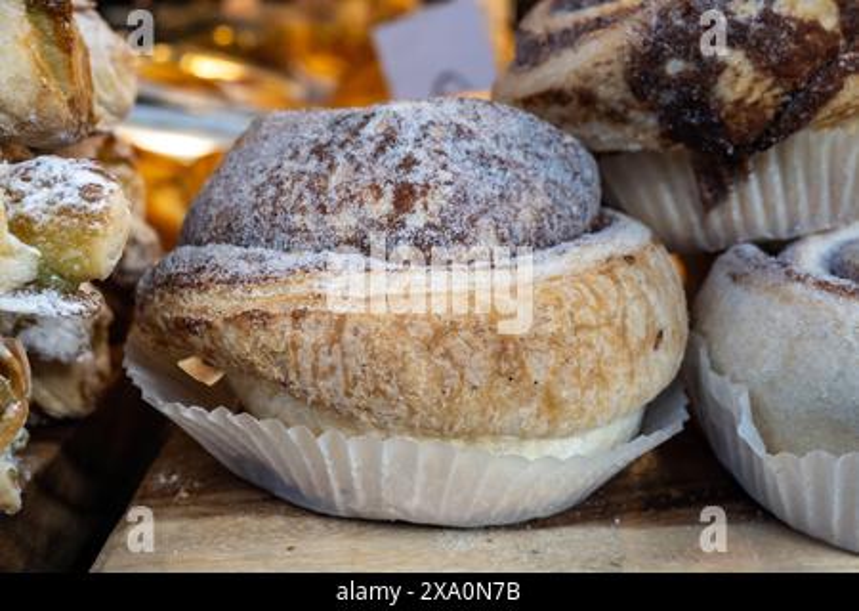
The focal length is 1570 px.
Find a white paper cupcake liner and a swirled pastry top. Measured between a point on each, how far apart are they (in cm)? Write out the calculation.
White paper cupcake liner: at (386, 459), depth ≈ 28.3 cm
Swirled pastry top: at (399, 180), depth ≈ 28.7 cm
Offset across the image ≈ 5.1 cm
Depth offset = 28.7 - 28.3 = 0.4 cm
Distance = sqrt(offset across the image^2 + depth offset^2) = sqrt(5.1^2 + 0.4^2) = 5.1 cm
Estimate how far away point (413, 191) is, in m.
0.286
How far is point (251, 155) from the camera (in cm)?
30.5
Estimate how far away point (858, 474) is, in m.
0.278
